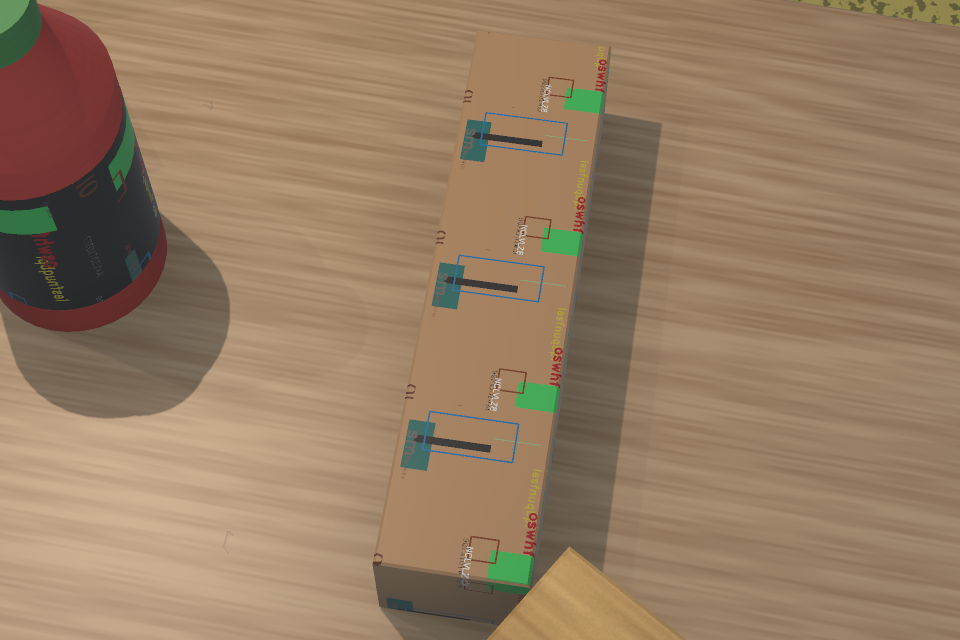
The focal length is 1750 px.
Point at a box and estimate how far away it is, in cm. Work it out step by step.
Position in the image: (494, 333)
Edge pixels: (446, 616), (534, 37)
Span in pixels = sqrt((534 - 446)^2 + (616 - 37)^2) = 586 px
Actual span ≈ 19.0 cm
Distance from the camera = focal length * actual span / span in pixels = 1750 * 19.0 / 586 = 56.7 cm
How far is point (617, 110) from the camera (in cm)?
60.7
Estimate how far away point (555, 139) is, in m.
0.56
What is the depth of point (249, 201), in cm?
59.0
